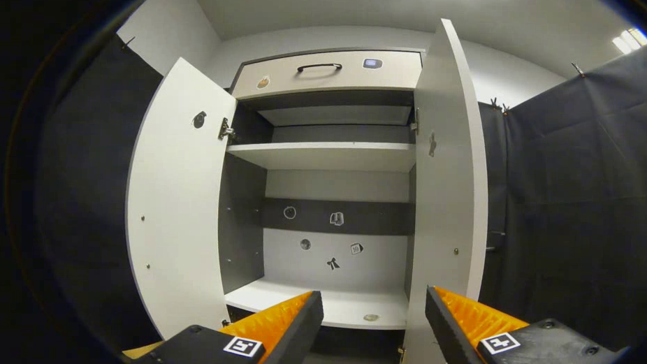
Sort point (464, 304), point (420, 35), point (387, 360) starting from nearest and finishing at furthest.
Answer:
point (464, 304), point (387, 360), point (420, 35)

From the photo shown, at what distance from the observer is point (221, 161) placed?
1.593 ft

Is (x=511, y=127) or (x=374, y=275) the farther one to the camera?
(x=511, y=127)

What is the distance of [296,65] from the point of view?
504 mm

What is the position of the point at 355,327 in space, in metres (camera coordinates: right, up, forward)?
(0.051, -0.352, 0.383)

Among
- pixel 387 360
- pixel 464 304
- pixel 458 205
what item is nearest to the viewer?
pixel 464 304

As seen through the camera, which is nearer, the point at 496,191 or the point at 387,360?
the point at 387,360

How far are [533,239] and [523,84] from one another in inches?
83.00

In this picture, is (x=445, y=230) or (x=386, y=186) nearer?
(x=445, y=230)

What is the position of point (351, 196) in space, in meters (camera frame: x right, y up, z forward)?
(0.086, -0.052, 0.693)

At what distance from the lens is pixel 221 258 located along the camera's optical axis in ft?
1.565

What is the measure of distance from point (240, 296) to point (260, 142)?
0.503 meters

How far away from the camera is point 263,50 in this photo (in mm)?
1963

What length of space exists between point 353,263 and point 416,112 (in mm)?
529

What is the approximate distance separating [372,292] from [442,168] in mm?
530

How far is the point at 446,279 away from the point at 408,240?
439 mm

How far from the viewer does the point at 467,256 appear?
156mm

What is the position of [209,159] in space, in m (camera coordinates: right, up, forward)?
(-0.251, 0.056, 0.444)

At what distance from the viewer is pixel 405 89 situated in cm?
43.6

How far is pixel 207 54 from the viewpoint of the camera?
205.5cm

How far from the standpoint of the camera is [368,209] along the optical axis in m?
0.676

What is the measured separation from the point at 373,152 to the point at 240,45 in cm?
264.1

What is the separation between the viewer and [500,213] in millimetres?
841
